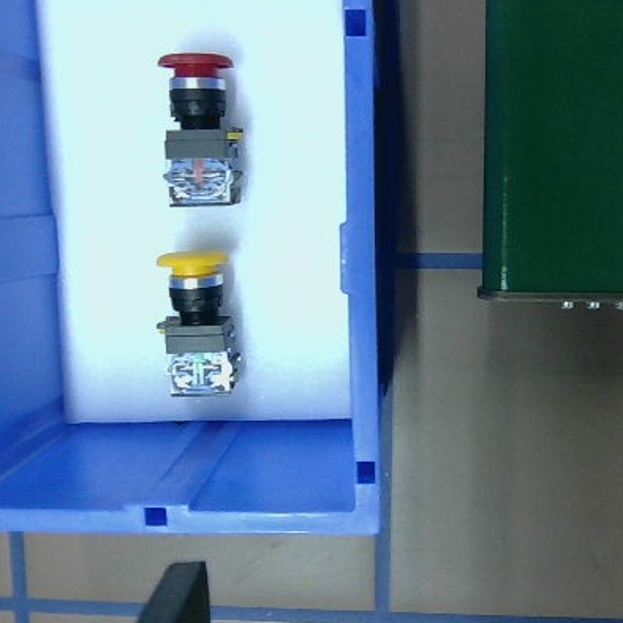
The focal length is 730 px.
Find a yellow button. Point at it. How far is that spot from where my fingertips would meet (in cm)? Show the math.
Where the fingertips would meet: pixel (439, 575), depth ≈ 16.0 cm
Yellow button: pixel (185, 263), depth ≈ 38.5 cm
Ahead = object depth - fingertip depth = 38.5 - 16.0 = 22.5 cm
Right of the fingertips ≈ -11.5 cm
Down from the fingertips ≈ -8.4 cm
Straight-line distance = sqrt(ahead^2 + right^2 + down^2) = sqrt(22.5^2 + (-11.5)^2 + (-8.4)^2) = 26.6 cm
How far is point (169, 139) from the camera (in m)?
0.377
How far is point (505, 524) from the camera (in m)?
0.472
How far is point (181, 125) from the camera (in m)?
0.384
